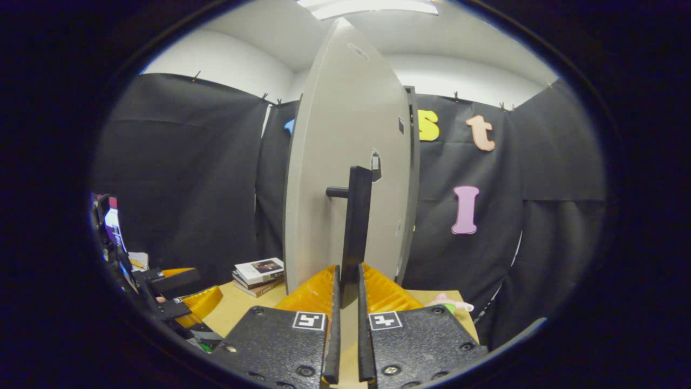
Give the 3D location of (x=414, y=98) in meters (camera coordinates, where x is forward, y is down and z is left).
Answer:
(0.412, -0.345, -0.207)

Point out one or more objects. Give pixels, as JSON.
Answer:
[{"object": "cabinet door", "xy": [345, 178]}]

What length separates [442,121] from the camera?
84.8 centimetres

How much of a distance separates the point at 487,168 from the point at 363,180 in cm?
100.4

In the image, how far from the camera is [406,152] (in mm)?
384

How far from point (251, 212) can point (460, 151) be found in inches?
52.44

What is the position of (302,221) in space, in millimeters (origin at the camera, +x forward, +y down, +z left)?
(114, 18, 30)

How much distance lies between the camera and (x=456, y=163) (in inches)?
31.95

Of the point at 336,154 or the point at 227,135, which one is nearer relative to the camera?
the point at 336,154

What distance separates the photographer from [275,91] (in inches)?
50.83

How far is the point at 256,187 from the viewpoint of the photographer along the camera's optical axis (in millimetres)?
1030

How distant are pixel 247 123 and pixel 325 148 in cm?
106.3

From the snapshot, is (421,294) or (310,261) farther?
(421,294)

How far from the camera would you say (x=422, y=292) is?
2.525 ft

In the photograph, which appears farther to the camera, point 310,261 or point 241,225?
point 241,225

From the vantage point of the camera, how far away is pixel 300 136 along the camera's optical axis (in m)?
0.113

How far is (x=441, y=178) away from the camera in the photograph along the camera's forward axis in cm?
85.0

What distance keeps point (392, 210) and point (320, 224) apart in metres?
0.221
